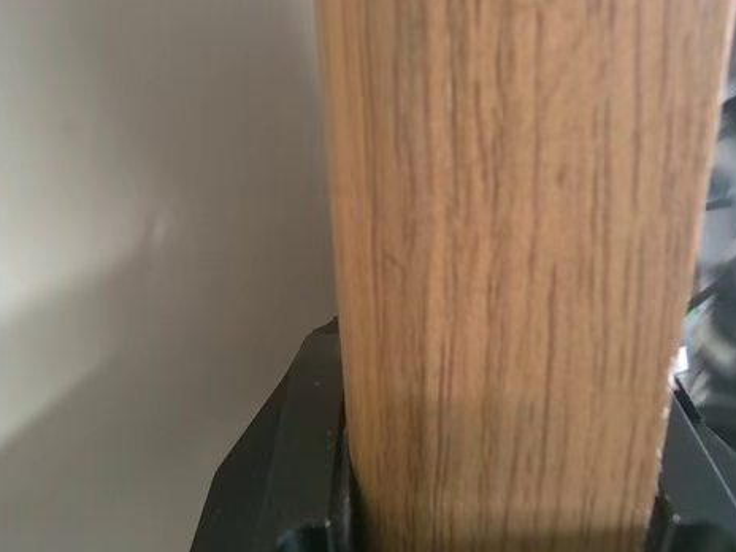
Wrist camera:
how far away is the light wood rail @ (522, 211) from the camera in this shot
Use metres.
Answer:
I'd estimate 0.048 m.
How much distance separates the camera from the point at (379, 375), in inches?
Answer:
2.1 in.
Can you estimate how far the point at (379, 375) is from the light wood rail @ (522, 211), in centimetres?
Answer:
They're about 1.9 cm apart.
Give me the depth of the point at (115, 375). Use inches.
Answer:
Roughly 3.5 in from the viewpoint.
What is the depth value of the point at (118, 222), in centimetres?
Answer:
9.2 cm from the camera.
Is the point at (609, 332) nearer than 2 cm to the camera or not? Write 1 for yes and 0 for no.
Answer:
0
